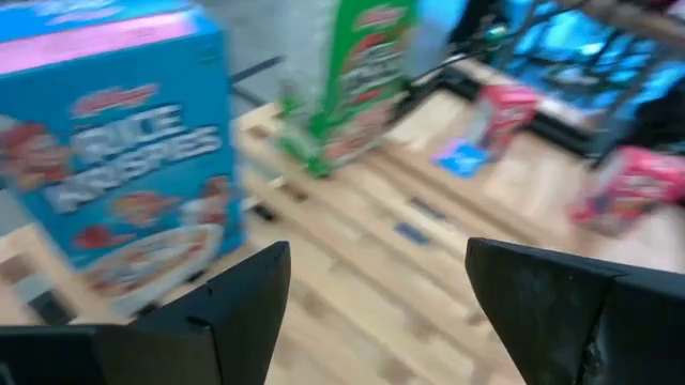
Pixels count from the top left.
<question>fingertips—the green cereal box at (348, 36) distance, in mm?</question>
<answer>~130 millimeters.</answer>
